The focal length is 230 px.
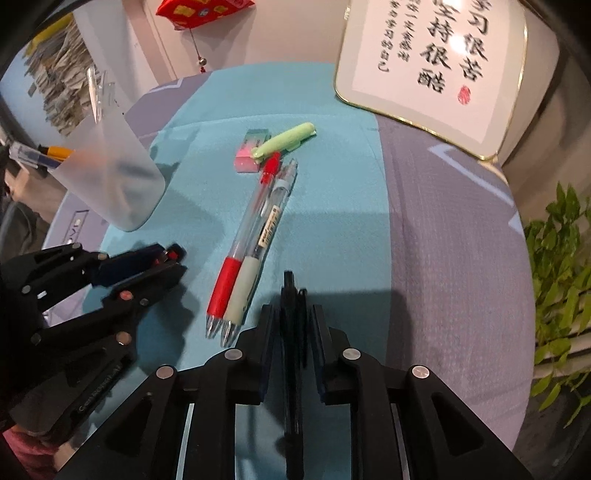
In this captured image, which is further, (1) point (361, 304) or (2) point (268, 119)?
(2) point (268, 119)

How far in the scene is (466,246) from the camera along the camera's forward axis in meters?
0.13

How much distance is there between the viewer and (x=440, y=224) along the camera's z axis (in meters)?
0.14

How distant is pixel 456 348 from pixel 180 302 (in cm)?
18.3

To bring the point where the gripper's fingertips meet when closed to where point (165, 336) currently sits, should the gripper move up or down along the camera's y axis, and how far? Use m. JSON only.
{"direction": "down", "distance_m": 0.020}

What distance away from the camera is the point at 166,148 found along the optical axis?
20.4cm

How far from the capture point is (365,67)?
167 millimetres

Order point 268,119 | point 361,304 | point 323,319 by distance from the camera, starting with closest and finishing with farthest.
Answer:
point 323,319 → point 361,304 → point 268,119

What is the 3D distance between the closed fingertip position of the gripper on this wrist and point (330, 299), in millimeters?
22

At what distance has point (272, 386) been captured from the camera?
0.11 m

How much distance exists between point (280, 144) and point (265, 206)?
0.199 ft

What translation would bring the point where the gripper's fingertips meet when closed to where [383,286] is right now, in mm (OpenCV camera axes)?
(53, -16, 1)

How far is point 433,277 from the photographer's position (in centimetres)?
12.8

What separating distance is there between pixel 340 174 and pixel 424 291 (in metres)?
0.10

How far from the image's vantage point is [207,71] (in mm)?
457

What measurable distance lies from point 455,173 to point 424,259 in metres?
0.10

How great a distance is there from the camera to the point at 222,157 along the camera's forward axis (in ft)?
0.61

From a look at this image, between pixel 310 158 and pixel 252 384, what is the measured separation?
16.4 cm

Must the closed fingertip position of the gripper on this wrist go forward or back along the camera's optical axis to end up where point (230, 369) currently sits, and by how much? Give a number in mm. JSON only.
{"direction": "back", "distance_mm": 61}

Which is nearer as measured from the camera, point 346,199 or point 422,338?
point 422,338

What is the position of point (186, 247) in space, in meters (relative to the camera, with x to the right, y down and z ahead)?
(-0.078, -0.003, 0.152)

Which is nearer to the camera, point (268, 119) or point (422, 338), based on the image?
point (422, 338)

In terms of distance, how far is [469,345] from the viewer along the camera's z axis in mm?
107

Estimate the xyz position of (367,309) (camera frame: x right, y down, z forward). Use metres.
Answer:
(0.043, 0.034, 0.126)

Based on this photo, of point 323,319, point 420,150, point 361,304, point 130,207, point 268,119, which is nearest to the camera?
point 323,319

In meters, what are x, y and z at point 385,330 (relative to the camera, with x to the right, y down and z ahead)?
(0.054, 0.046, 0.119)

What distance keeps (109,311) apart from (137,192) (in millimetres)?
107
